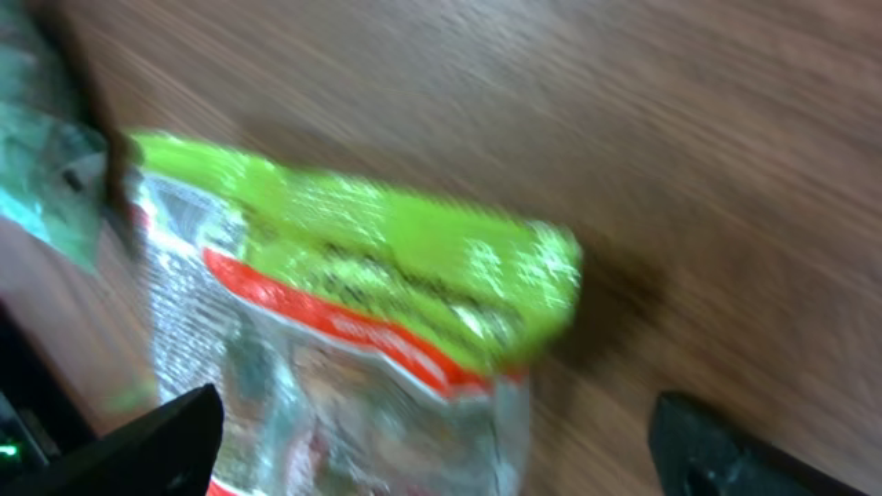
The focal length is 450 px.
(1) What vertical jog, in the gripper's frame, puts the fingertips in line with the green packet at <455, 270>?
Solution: up by 3.0 cm
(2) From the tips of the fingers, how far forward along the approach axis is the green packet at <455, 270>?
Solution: 0.7 cm
